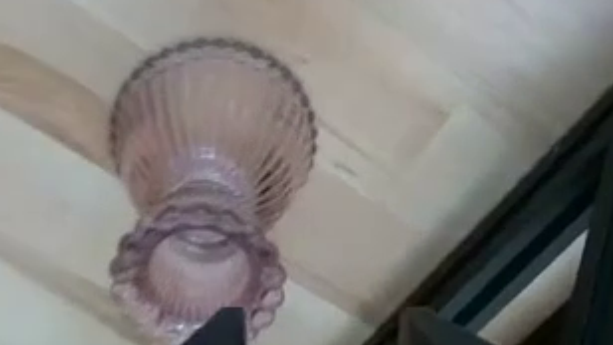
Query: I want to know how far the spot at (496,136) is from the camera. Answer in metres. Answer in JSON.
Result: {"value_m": 0.225}
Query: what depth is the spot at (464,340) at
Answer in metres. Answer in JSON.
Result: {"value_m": 0.090}
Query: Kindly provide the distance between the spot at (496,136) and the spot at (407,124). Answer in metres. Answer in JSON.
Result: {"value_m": 0.031}
